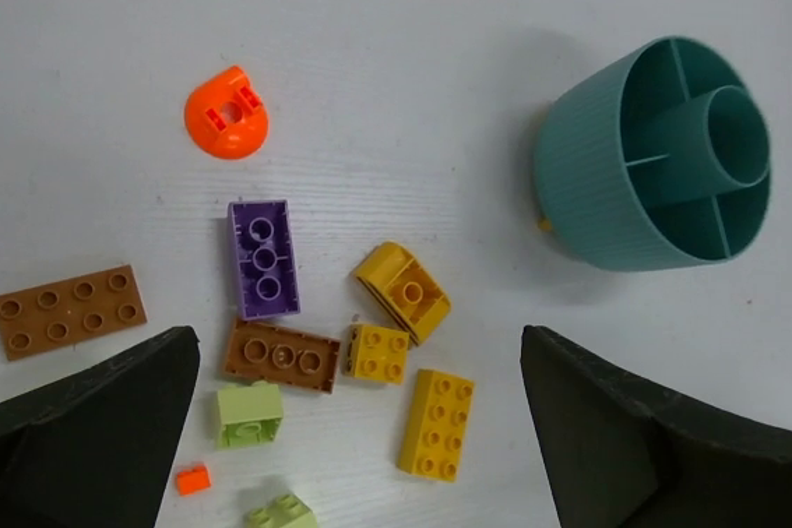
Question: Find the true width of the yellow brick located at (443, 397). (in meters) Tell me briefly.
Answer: 0.035 m, roughly.

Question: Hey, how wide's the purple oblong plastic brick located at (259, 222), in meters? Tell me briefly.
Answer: Something like 0.031 m.

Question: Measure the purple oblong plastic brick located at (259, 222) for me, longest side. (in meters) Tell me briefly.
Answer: Roughly 0.064 m at its longest.

